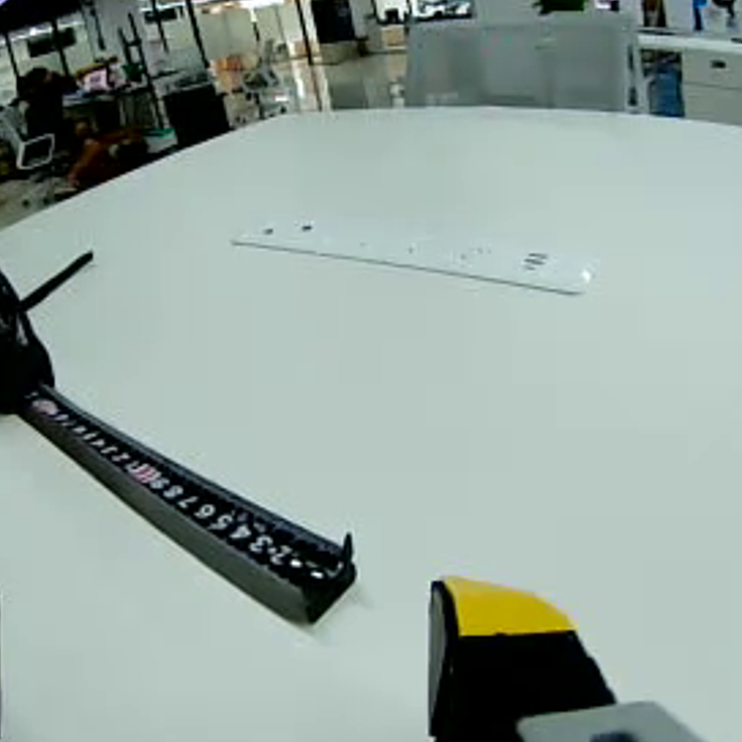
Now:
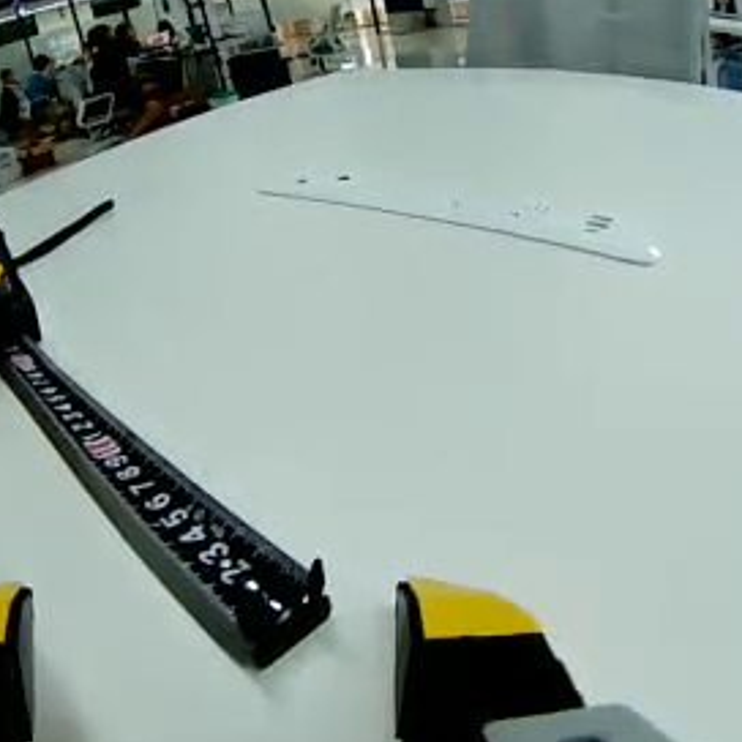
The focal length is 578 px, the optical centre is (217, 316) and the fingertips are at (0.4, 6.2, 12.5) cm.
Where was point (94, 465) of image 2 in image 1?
[143, 488]
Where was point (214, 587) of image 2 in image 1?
[268, 568]
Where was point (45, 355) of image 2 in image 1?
[65, 399]
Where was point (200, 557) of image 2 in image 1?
[251, 548]
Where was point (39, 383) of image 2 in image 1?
[68, 423]
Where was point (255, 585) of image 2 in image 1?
[298, 563]
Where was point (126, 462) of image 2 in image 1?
[169, 483]
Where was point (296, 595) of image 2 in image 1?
[333, 564]
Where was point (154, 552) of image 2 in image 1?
[212, 550]
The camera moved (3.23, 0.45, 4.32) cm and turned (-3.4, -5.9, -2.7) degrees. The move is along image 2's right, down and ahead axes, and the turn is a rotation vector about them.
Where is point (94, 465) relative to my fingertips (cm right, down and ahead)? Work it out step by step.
Match in image 1: (143, 488)
Lens distortion: small
Without the rotation = (143, 488) rotated by (3.4, 5.9, 2.7) degrees = (197, 448)
Disparity in x = 197 - 94 = 103 px
Pixels from centre = 197 - 217 = -20 px
Depth = (focal length * move right - pixels from centre * move ahead) / disparity = (578 * 3.23 - (-20) * 4.32) / 103 = (1866.94 - (-86.4)) / 103 = 1953.34 / 103 = 19.0 cm
Right of the camera: about -4.2 cm
Down from the camera: about 5.1 cm
Offset = (right, down, depth) - fingertips = (-4.2, 5.1, 19.0) - (0.4, 6.2, 12.5) = (-4.6, -1.1, 6.5) cm
Would closing now pinch that exact spot? no
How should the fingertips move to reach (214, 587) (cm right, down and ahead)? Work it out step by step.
Match in image 1: (268, 568)
Lens distortion: significant, but it mostly cancels in the depth
Without the rotation = (268, 568) rotated by (3.4, 5.9, 2.7) degrees = (316, 535)
Disparity in x = 316 - 214 = 102 px
Pixels from centre = 316 - 217 = 99 px
Depth = (focal length * move right - pixels from centre * move ahead) / disparity = (578 * 3.23 - 99 * 4.32) / 102 = (1866.94 - 427.68) / 102 = 1439.26 / 102 = 14.1 cm
Right of the camera: about -0.1 cm
Down from the camera: about 7.2 cm
Offset = (right, down, depth) - fingertips = (-0.1, 7.2, 14.1) - (0.4, 6.2, 12.5) = (-0.5, 1.0, 1.6) cm
Would closing now pinch that exact spot? no
